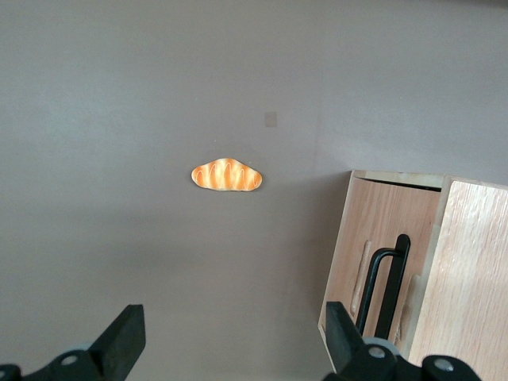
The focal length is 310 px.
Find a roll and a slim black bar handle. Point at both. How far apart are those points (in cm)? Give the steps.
Roll: pixel (226, 175), depth: about 58.5 cm
Slim black bar handle: pixel (394, 282), depth: about 37.3 cm
Gap in the image plane: about 26.6 cm
Depth gap = 58.5 - 37.3 = 21.2 cm
Total distance = sqrt(gap in the image plane^2 + depth gap^2) = sqrt(26.6^2 + 21.2^2) = 34.0 cm
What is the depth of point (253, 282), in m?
0.64
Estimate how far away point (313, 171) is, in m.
0.62
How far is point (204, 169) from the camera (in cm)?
59.1
